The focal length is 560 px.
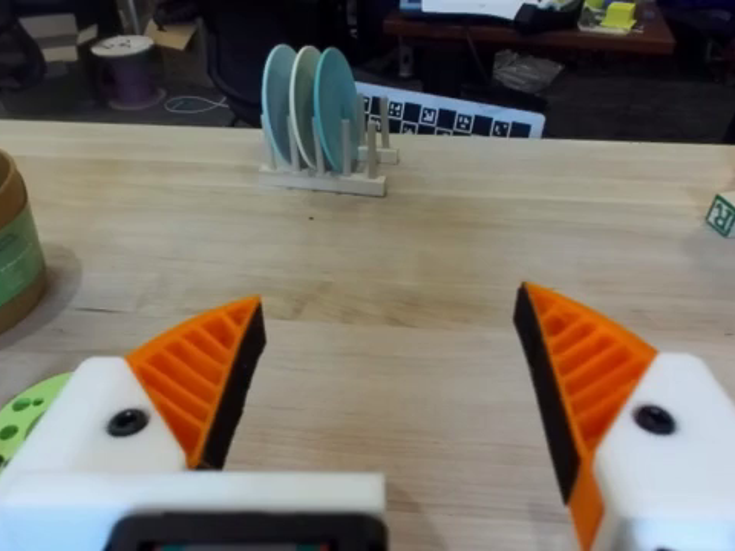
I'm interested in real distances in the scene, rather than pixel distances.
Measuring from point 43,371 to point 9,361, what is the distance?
2.8 cm

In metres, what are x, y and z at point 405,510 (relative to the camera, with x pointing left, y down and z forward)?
(-0.020, 0.127, 0.304)

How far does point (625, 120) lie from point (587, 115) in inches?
7.97

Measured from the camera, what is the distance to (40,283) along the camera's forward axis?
43.3 centimetres

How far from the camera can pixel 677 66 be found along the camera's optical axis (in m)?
3.686

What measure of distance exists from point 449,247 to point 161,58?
330.3 centimetres

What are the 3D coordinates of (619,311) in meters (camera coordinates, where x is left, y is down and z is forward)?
(-0.192, 0.027, 0.425)

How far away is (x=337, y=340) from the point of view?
40.1 centimetres

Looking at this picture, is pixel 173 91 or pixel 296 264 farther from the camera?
pixel 173 91

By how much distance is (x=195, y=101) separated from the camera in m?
3.227

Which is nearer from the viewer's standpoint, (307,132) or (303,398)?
(303,398)

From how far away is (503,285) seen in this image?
447 mm

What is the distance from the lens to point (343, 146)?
0.532 meters

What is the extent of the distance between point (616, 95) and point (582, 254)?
3.259m

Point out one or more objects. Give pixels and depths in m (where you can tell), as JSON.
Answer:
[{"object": "green disc", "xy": [17, 436]}, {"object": "plate rack", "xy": [323, 181], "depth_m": 0.554}]

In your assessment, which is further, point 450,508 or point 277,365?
point 277,365

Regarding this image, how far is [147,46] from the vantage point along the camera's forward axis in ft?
10.159

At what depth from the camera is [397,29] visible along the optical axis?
55.46 inches
